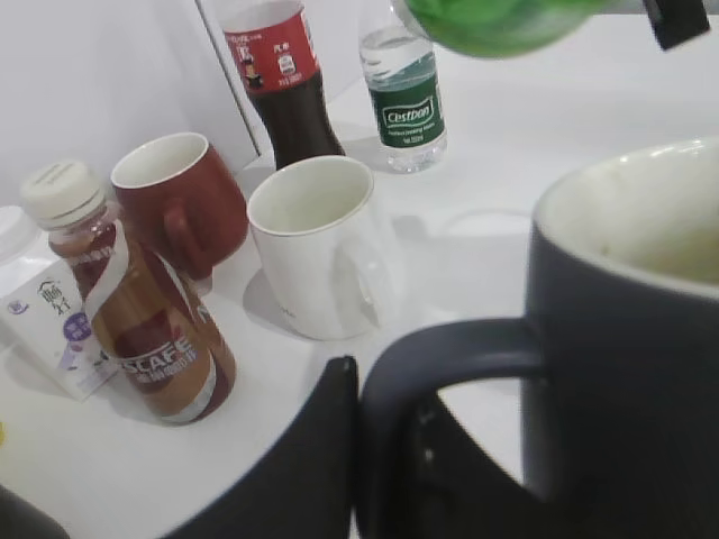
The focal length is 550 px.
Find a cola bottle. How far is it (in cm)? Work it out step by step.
Position in the image: (279, 74)
Endpoints: (247, 93), (320, 72)
Size in the image = √((320 - 247)² + (93 - 72)²) = 76 px
Real size ≈ 5.7 cm
Distance = focal length × real size / size in the image = 550 × 5.7 / 76 = 41.2 cm
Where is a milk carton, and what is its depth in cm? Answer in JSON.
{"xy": [51, 326], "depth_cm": 33.9}
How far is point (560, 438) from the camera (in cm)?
8.9
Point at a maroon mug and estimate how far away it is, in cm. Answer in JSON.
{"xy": [180, 203], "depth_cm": 40.8}
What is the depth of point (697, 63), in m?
0.514
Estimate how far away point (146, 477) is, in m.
0.312
